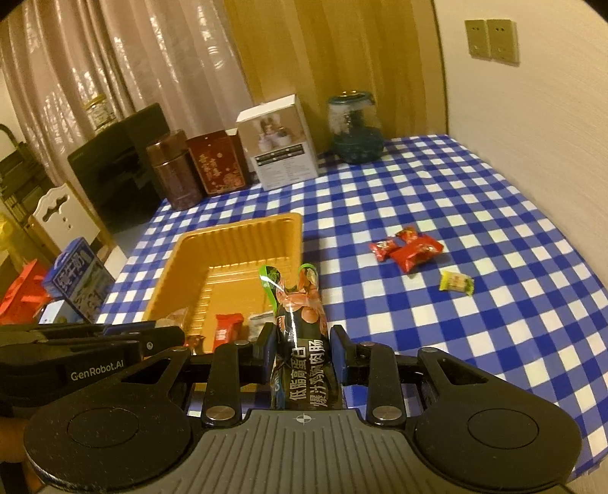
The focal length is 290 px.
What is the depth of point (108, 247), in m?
1.464
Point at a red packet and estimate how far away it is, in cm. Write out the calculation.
Pixel: (228, 323)
Edges: (215, 331), (239, 333)
Apparent size = √((239 − 215)² + (333 − 331)²) = 24 px
True size ≈ 3.1 cm
Distance from the camera = focal length × true size ÷ apparent size = 290 × 3.1 ÷ 24 = 37.5 cm
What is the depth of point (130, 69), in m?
1.121
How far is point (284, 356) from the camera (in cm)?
12.9
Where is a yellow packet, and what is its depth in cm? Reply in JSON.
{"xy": [456, 282], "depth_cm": 32.5}
